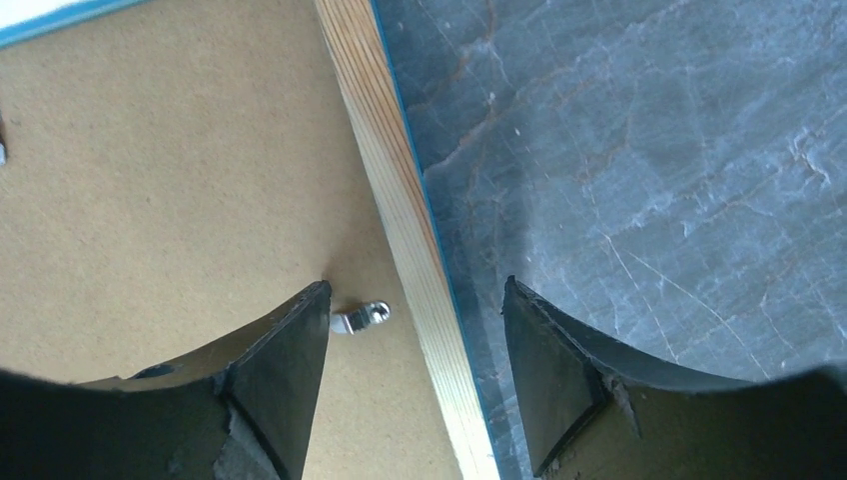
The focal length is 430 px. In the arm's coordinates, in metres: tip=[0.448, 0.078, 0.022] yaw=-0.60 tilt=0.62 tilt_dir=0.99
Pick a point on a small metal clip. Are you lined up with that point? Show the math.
Small metal clip: at (351, 320)
Spot straight below the gripper: (417, 283)
Gap right in the image ≈ -0.024 m
Gap up in the image ≈ -0.014 m
Image right, in the arm's axes = (cos(yaw), sin(yaw)) = (cos(-0.60), sin(-0.60)) = (0.825, -0.565)
Image up, in the arm's axes = (-sin(yaw), cos(yaw)) = (0.565, 0.825)
Move = gap right * image right + gap up * image up = -0.024 * (0.825, -0.565) + (-0.014) * (0.565, 0.825) = (-0.028, 0.002) m
Goal = tip + move = (0.448, 0.078) + (-0.028, 0.002) = (0.420, 0.080) m
Length of the move = sqrt((-0.028)^2 + 0.002^2) = 0.028 m
Lined up (within 0.02 m)? 0.028 >= 0.02, so no
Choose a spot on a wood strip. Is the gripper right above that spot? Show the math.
Wood strip: at (384, 170)
Spot straight below the gripper: (417, 283)
Gap right in the image ≈ -0.010 m
Gap up in the image ≈ 0.040 m
Image right, in the arm's axes = (cos(yaw), sin(yaw)) = (cos(-0.60), sin(-0.60)) = (0.825, -0.565)
Image up, in the arm's axes = (-sin(yaw), cos(yaw)) = (0.565, 0.825)
Move = gap right * image right + gap up * image up = -0.010 * (0.825, -0.565) + 0.040 * (0.565, 0.825) = (0.014, 0.039) m
Goal = tip + move = (0.448, 0.078) + (0.014, 0.039) = (0.462, 0.117) m
Length of the move = sqrt(0.014^2 + 0.039^2) = 0.041 m
Lined up (within 0.02 m)? 0.041 >= 0.02, so no
